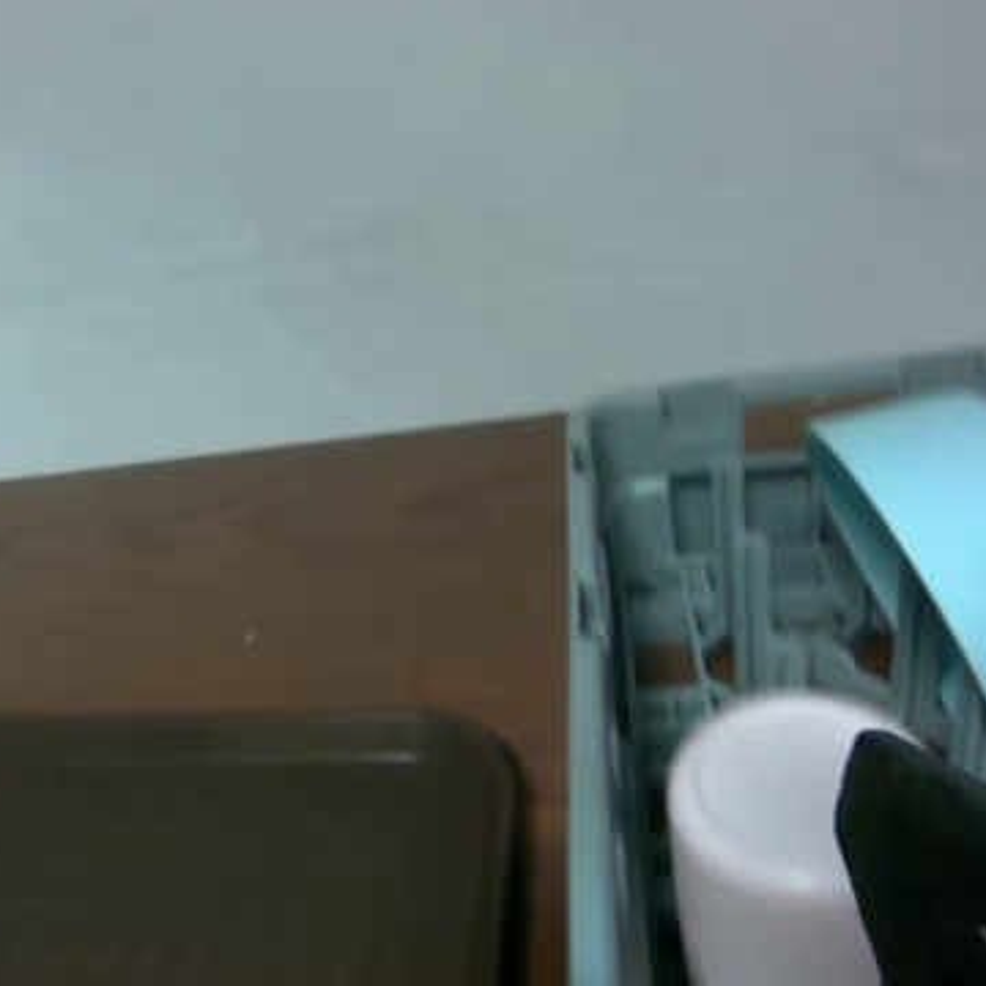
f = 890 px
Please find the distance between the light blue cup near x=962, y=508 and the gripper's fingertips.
Approximately 20.6 centimetres
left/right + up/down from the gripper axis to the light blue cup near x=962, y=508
Right by 15.1 centimetres and down by 3.0 centimetres
